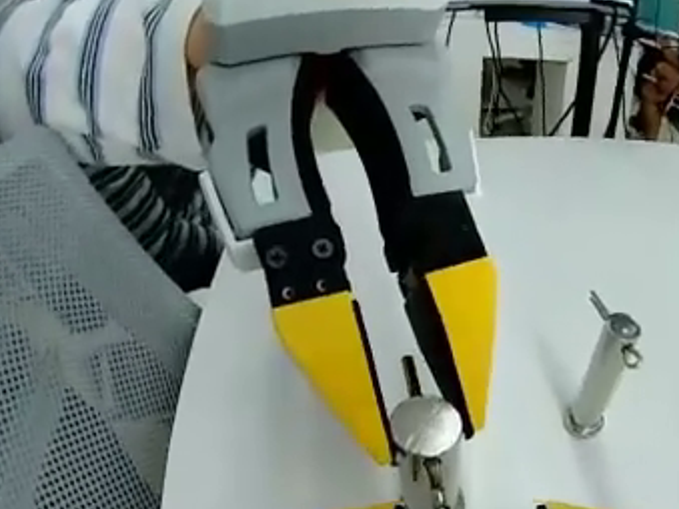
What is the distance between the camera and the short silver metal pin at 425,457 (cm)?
9.4 centimeters.
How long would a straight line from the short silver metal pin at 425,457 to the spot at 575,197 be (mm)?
297 millimeters.
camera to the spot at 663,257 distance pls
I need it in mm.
235 millimeters.
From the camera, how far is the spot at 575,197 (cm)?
31.3 centimeters.
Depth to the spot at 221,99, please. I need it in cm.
12.3 centimeters.
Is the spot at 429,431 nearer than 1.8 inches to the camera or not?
Nope.
